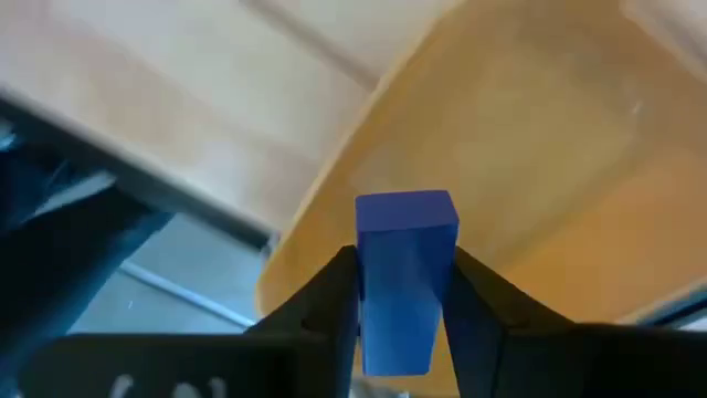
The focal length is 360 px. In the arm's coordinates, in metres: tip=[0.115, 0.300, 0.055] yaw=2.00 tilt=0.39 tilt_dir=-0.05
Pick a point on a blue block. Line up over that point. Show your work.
Blue block: pixel (404, 265)
Where the gripper would land: (391, 262)
Offset right in the image ≈ 0.005 m
Offset up in the image ≈ 0.012 m
Image right, in the arm's axes = (cos(yaw), sin(yaw)) = (cos(2.00), sin(2.00)) = (-0.416, 0.909)
Image up, in the arm's axes = (-sin(yaw), cos(yaw)) = (-0.909, -0.416)
Move = offset right × image right + offset up × image up = 0.005 × (-0.416, 0.909) + 0.012 × (-0.909, -0.416) = (-0.013, 0.000) m
New position = tip + move = (0.115, 0.300) + (-0.013, 0.000) = (0.102, 0.300) m
Length of the move = √((-0.013)² + 0.000²) = 0.013 m
Already lined up (within 0.02 m)? 0.013 < 0.02, so yes
